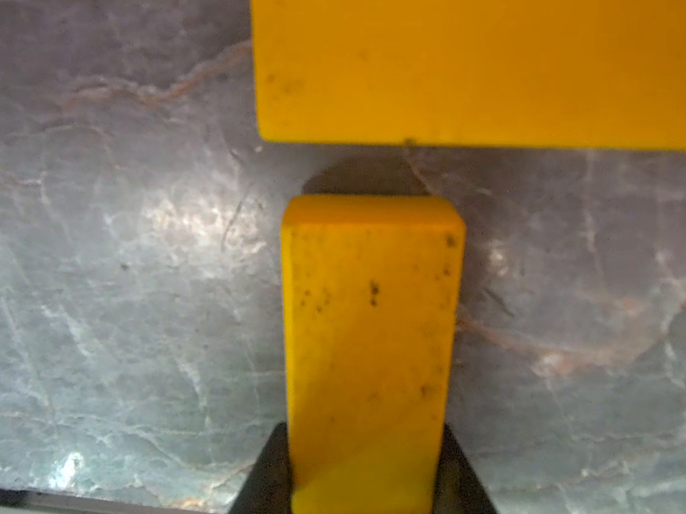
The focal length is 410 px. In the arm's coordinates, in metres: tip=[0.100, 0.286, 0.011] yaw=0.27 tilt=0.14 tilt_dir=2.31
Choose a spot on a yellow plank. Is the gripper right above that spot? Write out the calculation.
Yellow plank: pixel (377, 393)
Going straight down, the gripper lands at: (359, 450)
Gap right in the picture ~ 0.004 m
Gap up in the picture ~ 0.030 m
Picture right, in the arm's axes = (cos(yaw), sin(yaw)) = (cos(0.27), sin(0.27)) = (0.964, 0.267)
Picture up, in the arm's axes = (-sin(yaw), cos(yaw)) = (-0.267, 0.964)
Move = gap right * picture right + gap up * picture up = 0.004 * (0.964, 0.267) + 0.030 * (-0.267, 0.964) = (-0.004, 0.030) m
Goal = tip + move = (0.100, 0.286) + (-0.004, 0.030) = (0.096, 0.316) m
Distance to move = sqrt((-0.004)**2 + 0.030**2) = 0.030 m
Lined up (within 0.02 m)? 0.030 >= 0.02, so no
